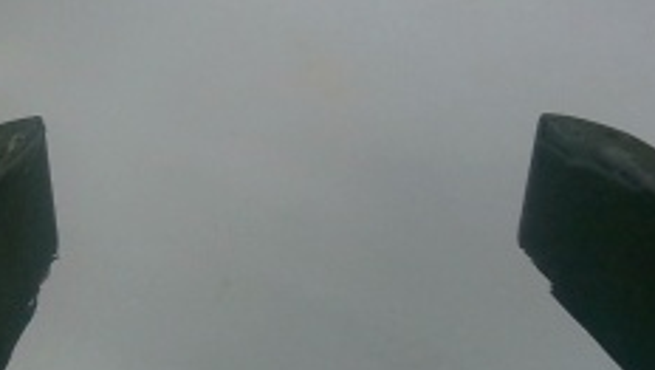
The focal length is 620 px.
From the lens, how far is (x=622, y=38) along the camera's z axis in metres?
0.265

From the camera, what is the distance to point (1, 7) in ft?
0.831

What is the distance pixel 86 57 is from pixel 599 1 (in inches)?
8.69

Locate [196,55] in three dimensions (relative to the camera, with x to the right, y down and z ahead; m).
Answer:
(-0.054, -0.053, 0.244)

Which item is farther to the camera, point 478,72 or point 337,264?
point 478,72

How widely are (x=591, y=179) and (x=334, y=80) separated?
16.1 centimetres

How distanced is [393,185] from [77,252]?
0.346 feet

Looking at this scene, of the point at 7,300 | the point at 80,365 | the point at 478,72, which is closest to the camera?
the point at 7,300

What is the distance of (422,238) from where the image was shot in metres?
0.200

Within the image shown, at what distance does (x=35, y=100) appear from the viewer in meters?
0.222

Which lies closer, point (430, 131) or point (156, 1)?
point (430, 131)

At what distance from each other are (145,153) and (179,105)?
2.5 cm

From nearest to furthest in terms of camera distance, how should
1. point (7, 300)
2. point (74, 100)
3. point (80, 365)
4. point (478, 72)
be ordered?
point (7, 300) → point (80, 365) → point (74, 100) → point (478, 72)

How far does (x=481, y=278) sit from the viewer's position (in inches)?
7.61

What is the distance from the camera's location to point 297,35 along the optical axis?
0.835ft

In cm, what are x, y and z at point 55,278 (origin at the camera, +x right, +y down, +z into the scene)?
(-8.3, 2.9, 18.0)

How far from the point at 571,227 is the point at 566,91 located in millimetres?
167

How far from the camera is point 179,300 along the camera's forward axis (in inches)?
7.07

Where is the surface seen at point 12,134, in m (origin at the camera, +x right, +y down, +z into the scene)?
(-0.046, -0.007, 0.085)

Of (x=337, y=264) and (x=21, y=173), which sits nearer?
(x=21, y=173)

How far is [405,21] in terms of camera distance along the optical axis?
264 millimetres

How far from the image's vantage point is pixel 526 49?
0.258m
